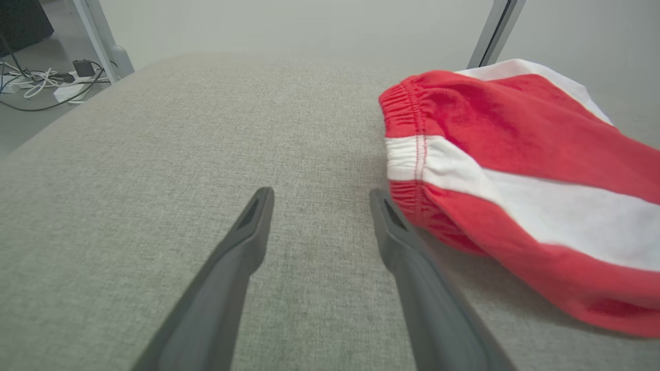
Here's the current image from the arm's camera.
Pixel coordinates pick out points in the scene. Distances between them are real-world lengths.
Operator: How much is the distance from pixel 109,18 to pixel 402,253?
Robot: Close to 985mm.
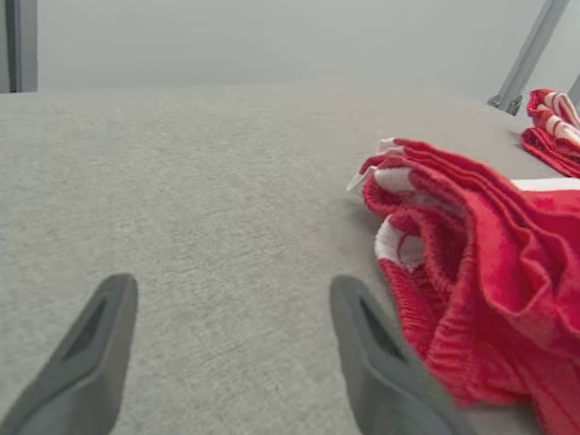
Operator: How much is the distance from pixel 219,411 to pixel 125,157?
Robot: Close to 153mm.
